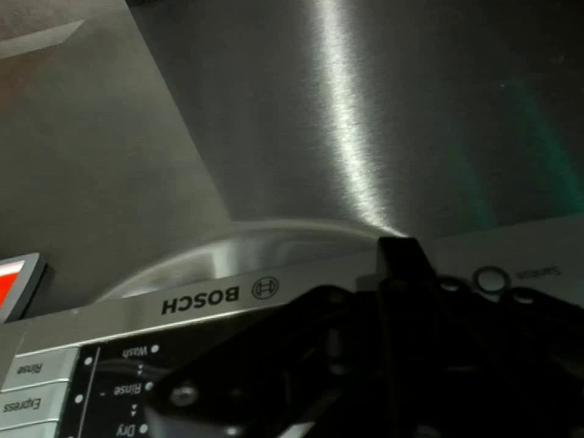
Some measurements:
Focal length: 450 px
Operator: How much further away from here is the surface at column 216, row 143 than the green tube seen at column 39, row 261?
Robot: Green tube not found.
